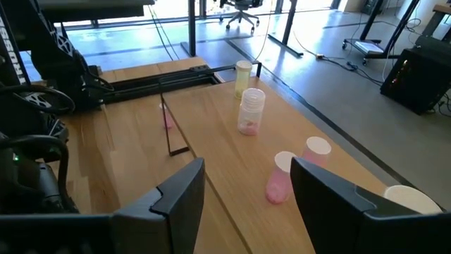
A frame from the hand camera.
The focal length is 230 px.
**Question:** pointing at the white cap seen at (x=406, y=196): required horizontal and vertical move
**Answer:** Right 14.3 cm / down 7.0 cm

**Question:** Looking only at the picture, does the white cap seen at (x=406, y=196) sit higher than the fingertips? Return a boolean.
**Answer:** False

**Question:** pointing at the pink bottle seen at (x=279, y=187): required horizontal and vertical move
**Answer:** Right 4.0 cm / down 8.6 cm

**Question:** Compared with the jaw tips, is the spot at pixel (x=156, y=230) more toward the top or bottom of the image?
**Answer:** Bottom

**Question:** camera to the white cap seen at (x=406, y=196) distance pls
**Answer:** 19.7 cm

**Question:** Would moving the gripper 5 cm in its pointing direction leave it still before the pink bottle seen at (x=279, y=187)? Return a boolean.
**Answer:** True

